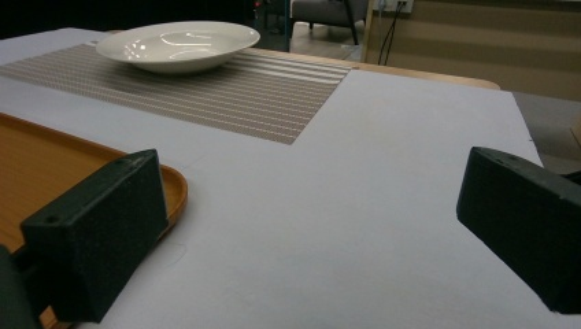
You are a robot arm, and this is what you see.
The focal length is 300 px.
1. Can you estimate how far the plate at column 180, row 44 is from the surface at column 243, row 30? (Unit: cm) A rough figure will do. Reply in plain English.
Going straight from the surface at column 243, row 30 to the plate at column 180, row 44 covers 10 cm.
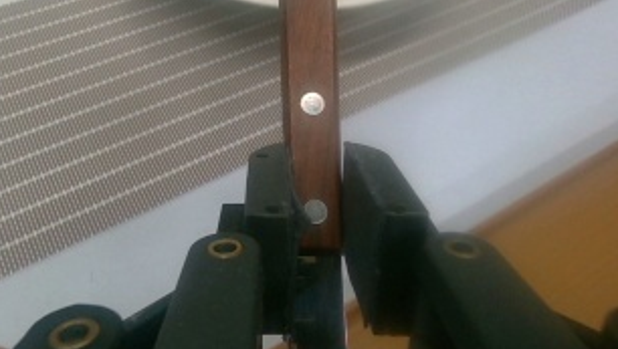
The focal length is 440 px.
2. Can you estimate how far the mat at column 95, row 93 is from the handle at column 310, row 85? (Unit: cm) A rough figure will do. Reply in plain English.
Going straight from the handle at column 310, row 85 to the mat at column 95, row 93 covers 15 cm.
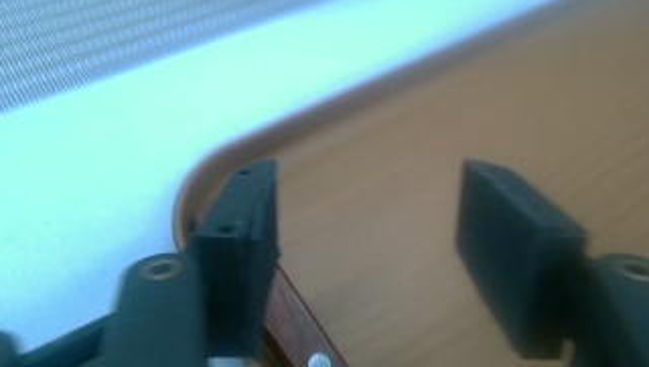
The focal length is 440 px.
3. Can you estimate how far the surface at column 289, row 102 is from the brown riveted handle at column 301, row 351? (Unit: cm) A rough figure will do. Reply in plain English.
Going straight from the brown riveted handle at column 301, row 351 to the surface at column 289, row 102 covers 11 cm.
